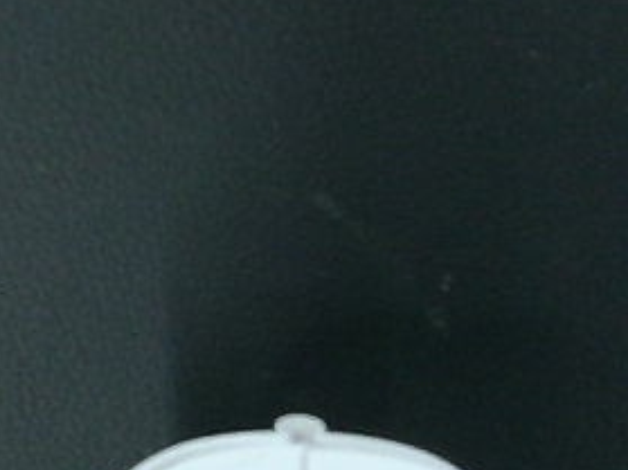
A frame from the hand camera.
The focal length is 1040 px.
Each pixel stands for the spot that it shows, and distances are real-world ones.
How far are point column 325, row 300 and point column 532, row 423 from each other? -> approximately 3.7 cm
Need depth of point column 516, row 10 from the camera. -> approximately 14.8 cm
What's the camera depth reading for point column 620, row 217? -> approximately 15.4 cm
